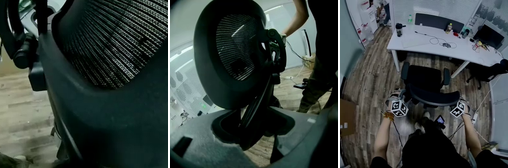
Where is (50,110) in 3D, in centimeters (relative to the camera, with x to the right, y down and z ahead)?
(-42.4, 30.7, 113.2)

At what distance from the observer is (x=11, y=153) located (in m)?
0.66

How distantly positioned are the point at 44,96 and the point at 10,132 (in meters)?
0.62

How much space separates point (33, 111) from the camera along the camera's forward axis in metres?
1.06

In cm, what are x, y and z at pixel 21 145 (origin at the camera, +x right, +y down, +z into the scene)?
(-65.8, 56.5, 74.3)

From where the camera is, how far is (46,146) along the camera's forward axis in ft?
2.65

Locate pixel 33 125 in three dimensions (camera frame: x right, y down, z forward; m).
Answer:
(-0.577, 0.423, 0.935)

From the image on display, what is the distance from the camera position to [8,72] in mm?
1360

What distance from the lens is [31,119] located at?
0.98 m

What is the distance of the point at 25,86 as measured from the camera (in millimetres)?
1309

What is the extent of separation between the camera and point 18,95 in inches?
45.89

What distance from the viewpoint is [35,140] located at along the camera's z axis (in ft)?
2.71

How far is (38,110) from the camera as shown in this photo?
1.08 metres
